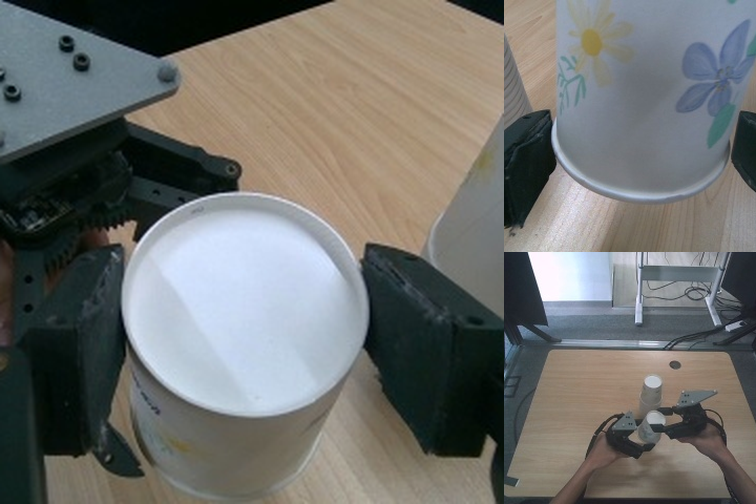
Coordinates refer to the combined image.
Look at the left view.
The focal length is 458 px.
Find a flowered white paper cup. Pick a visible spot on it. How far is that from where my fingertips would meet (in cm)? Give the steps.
Where the fingertips would meet: pixel (239, 278), depth ~ 11.2 cm
Flowered white paper cup: pixel (236, 337), depth ~ 9.3 cm
Ahead = object depth - fingertip depth = 9.3 - 11.2 = -1.9 cm
Right of the fingertips ~ -0.2 cm
Down from the fingertips ~ 1.1 cm
Straight-line distance = sqrt(ahead**2 + right**2 + down**2) = sqrt((-1.9)**2 + (-0.2)**2 + 1.1**2) = 2.2 cm
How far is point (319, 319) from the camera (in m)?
0.095
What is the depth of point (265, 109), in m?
0.424
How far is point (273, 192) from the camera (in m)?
0.353
